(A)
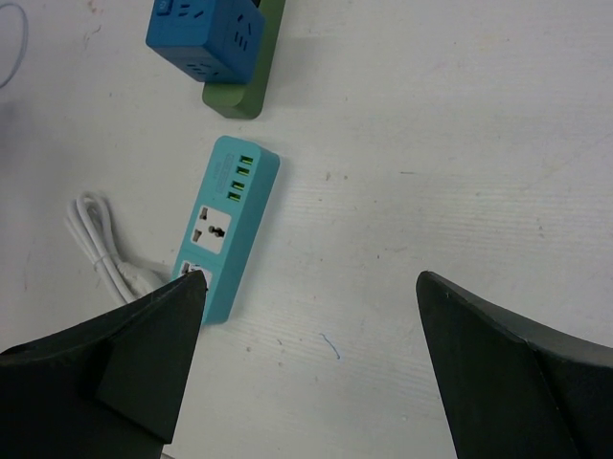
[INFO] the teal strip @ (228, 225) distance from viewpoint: 0.302 m
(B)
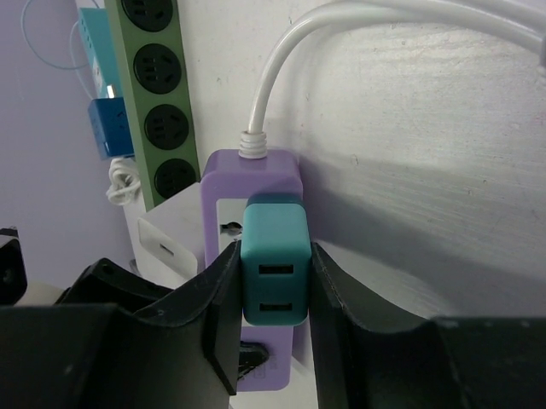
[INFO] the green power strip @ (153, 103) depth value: 0.264 m
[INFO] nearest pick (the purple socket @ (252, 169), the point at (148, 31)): The purple socket @ (252, 169)
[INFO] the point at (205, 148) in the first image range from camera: 0.358 m
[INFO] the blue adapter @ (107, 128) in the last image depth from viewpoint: 0.335 m
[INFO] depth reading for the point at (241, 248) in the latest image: 0.132 m
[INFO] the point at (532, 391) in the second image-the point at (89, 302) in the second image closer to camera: The point at (532, 391) in the second image
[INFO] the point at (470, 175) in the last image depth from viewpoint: 0.109 m
